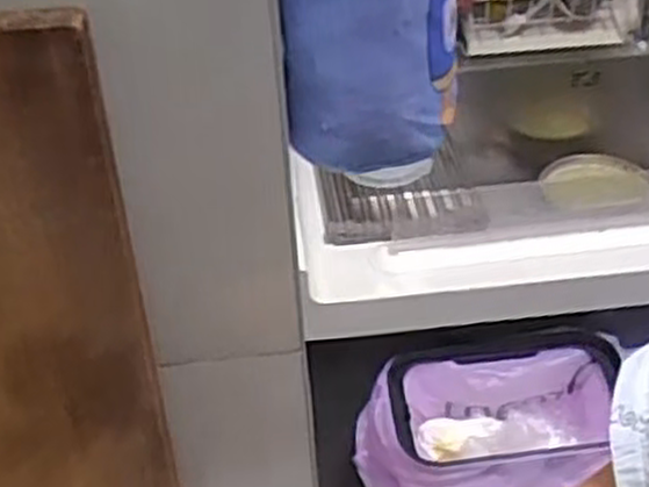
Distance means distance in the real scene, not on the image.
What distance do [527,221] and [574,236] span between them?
0.051 m

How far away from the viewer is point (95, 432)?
1.638 ft

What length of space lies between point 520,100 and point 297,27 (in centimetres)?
86.1

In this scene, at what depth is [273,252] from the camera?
2.595 ft

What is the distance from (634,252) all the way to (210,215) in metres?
0.462

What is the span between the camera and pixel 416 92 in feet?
1.700

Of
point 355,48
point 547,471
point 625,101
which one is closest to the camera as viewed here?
point 355,48

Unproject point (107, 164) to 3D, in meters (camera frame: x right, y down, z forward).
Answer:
(-0.097, -0.036, 0.426)

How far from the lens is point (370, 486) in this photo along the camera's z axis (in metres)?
0.975

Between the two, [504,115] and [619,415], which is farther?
[504,115]

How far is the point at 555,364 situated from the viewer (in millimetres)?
1013

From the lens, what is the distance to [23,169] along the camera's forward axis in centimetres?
41.6

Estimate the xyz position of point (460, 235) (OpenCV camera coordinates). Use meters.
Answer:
(0.146, -0.009, 0.990)

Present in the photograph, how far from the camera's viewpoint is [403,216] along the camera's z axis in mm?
991

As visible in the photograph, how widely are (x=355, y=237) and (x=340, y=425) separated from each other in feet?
0.757

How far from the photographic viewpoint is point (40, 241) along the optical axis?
43.7 cm

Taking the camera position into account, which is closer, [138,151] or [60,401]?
[60,401]

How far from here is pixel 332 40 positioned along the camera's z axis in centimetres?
49.8

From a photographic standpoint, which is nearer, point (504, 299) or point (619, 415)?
point (619, 415)

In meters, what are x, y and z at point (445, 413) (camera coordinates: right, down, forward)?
(0.135, 0.189, 1.033)

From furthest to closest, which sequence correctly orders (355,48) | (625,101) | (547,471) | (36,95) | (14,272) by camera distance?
1. (625,101)
2. (547,471)
3. (355,48)
4. (14,272)
5. (36,95)

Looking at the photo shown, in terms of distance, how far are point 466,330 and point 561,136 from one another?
0.508m

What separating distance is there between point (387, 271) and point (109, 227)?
0.530 metres
